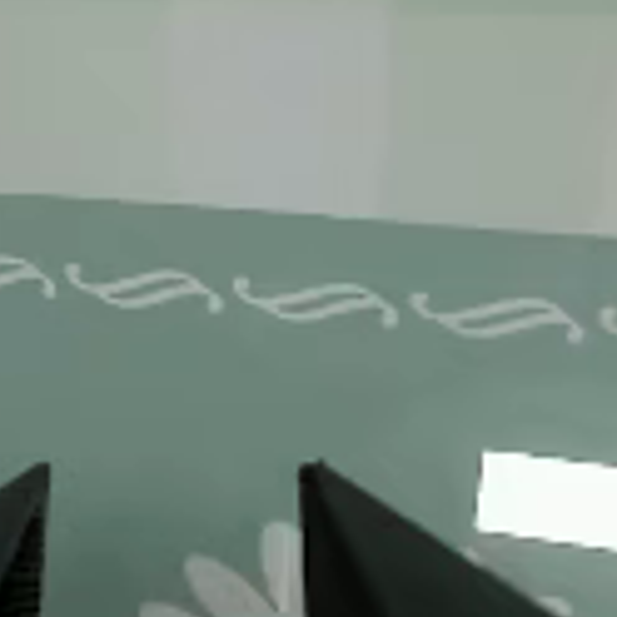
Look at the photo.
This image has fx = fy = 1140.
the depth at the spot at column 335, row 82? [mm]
Around 218 millimetres.
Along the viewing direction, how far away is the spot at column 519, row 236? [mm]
The depth is 235 millimetres.
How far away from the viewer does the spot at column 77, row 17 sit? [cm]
It's 21.3 centimetres away.
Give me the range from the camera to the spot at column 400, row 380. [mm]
Close to 253 millimetres.
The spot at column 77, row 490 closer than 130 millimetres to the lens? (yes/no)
No.
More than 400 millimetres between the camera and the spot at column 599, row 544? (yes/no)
No.
